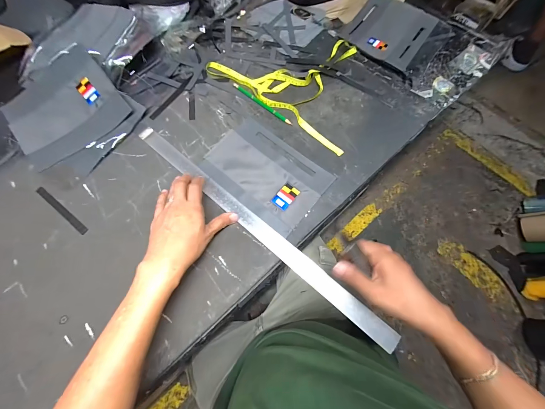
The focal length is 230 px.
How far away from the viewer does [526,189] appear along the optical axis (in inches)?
56.12

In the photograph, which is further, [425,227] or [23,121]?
[425,227]

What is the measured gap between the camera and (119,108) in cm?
46.7

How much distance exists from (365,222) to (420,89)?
90.1 centimetres

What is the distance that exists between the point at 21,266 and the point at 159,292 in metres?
0.30

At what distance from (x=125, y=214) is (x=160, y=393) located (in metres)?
0.98

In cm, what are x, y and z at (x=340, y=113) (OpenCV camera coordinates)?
(14.4, -19.5, 49.6)

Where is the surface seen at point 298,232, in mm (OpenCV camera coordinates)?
(44, 48, 399)

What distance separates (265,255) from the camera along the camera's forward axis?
388mm

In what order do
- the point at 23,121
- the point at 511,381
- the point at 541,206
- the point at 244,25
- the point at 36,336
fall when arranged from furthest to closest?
the point at 541,206, the point at 244,25, the point at 23,121, the point at 36,336, the point at 511,381

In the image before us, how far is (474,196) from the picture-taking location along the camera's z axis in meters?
1.46

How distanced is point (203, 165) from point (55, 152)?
0.979 ft

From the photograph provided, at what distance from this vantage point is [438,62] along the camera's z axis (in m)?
0.58

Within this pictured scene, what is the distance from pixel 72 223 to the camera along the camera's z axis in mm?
417

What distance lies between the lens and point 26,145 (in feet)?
1.52

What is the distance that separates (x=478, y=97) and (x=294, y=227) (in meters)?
1.78

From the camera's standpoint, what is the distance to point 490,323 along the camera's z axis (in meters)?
1.17

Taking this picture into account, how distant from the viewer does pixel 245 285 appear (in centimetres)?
37.2

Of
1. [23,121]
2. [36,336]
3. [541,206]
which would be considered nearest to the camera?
[36,336]

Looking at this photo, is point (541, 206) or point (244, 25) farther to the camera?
point (541, 206)

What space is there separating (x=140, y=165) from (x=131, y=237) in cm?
14.5

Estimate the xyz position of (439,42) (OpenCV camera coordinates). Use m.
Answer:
(0.432, -0.420, 0.601)

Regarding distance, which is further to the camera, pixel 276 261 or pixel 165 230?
pixel 276 261
